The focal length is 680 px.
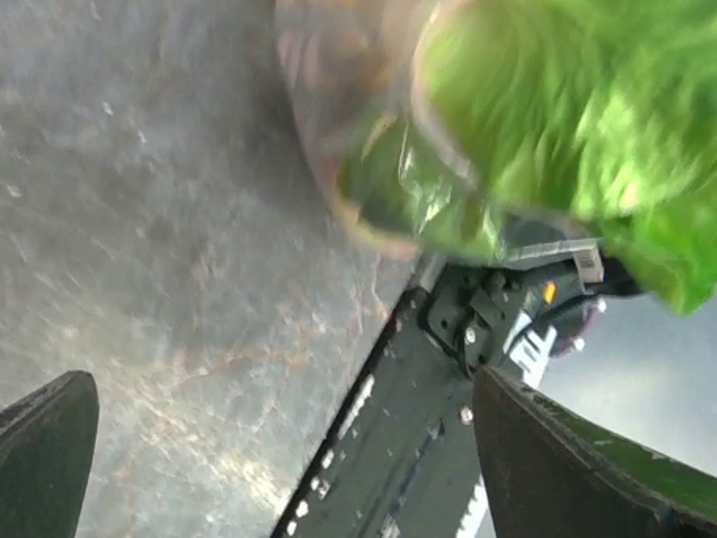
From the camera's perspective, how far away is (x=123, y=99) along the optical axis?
14.85 inches

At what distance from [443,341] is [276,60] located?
0.714 ft

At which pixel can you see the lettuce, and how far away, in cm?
[637,94], 20.8 cm

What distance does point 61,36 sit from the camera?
14.32 inches

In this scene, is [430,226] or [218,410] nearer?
[430,226]

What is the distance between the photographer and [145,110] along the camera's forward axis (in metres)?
0.384

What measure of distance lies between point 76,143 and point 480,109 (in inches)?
8.94

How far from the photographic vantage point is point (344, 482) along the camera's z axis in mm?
412

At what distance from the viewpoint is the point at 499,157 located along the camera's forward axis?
23.5 centimetres

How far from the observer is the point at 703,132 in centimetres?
20.3

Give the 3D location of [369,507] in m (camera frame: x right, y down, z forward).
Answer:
(0.006, 0.148, 0.417)

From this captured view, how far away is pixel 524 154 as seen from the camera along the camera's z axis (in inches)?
9.02

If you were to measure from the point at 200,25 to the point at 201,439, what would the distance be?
0.250 meters

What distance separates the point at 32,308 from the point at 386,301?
225 millimetres

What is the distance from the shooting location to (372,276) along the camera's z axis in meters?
0.457

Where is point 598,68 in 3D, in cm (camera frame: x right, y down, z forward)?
(7.1, -6.0, 21.3)

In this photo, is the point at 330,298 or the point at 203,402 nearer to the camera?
the point at 203,402

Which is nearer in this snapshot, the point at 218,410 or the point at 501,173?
the point at 501,173
